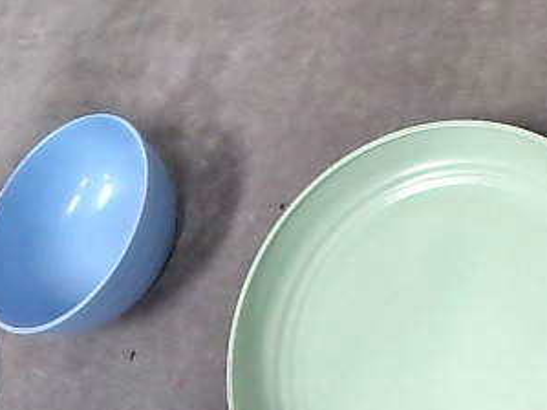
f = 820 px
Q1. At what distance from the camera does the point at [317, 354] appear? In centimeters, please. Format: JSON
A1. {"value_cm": 40}

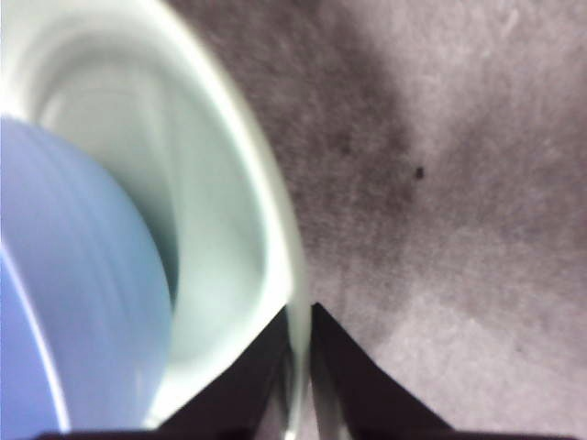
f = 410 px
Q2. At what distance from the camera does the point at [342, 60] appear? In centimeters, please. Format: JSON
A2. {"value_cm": 13}

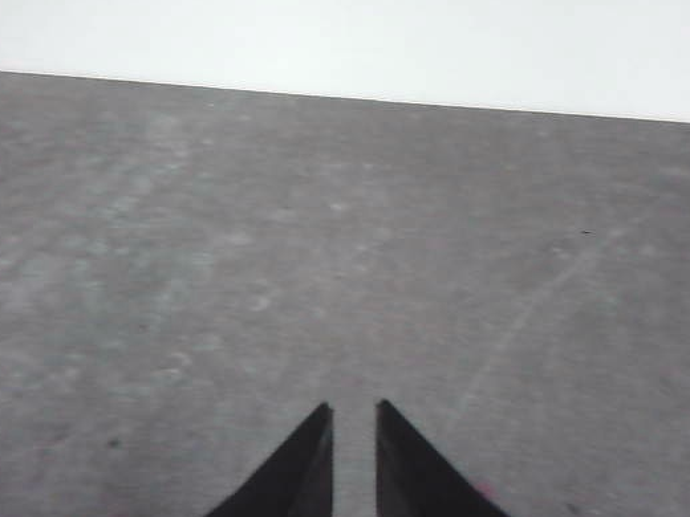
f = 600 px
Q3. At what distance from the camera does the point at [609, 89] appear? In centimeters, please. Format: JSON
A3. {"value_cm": 65}

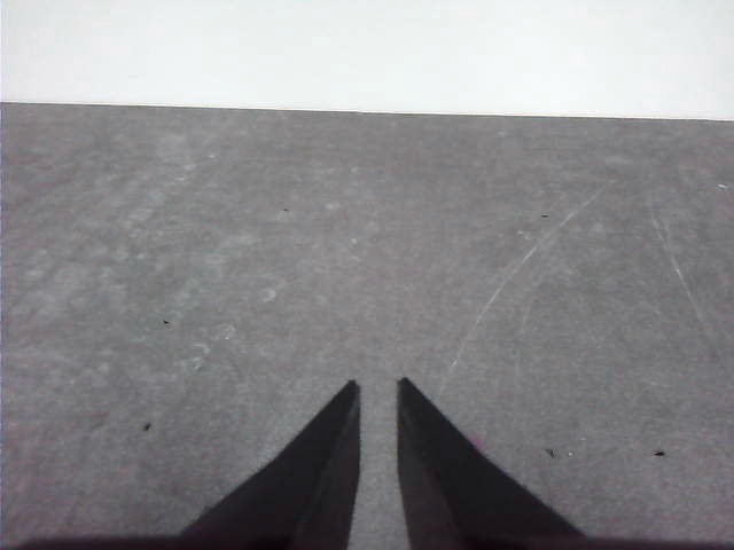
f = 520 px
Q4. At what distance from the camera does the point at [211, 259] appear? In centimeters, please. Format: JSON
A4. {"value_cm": 39}

